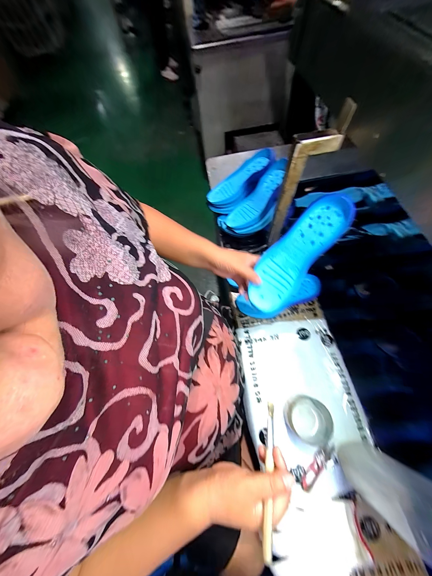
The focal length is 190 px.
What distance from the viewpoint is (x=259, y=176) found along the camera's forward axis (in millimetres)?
582

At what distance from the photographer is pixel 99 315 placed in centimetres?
17.1

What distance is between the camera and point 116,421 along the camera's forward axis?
0.173 m

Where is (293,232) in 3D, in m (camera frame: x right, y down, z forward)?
(0.144, -0.103, 0.345)

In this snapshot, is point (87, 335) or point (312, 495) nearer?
point (87, 335)

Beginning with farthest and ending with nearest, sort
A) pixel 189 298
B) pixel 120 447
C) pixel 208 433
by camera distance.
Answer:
pixel 208 433 > pixel 189 298 > pixel 120 447

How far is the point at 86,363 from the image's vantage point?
0.172 meters

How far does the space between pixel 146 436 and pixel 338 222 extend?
1.326 feet

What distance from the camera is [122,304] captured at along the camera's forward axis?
0.604ft

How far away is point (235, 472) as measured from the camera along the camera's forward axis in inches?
9.55

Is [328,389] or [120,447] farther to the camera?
[328,389]

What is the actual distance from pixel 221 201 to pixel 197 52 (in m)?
1.131

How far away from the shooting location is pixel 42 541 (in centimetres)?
12.7

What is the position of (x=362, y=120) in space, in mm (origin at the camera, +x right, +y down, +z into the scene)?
(238, -272, 302)

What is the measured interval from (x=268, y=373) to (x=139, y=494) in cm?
34.7

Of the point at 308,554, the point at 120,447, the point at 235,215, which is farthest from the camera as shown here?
the point at 235,215

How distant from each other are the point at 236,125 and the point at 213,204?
47.77 inches

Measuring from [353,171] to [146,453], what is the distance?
103.5 centimetres

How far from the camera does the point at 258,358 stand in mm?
480

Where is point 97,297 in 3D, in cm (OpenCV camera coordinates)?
(-10.8, 0.9, 17.1)

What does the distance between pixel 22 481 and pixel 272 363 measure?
44.8 cm

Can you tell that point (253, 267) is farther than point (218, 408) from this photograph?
Yes

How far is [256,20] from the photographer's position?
117.3cm
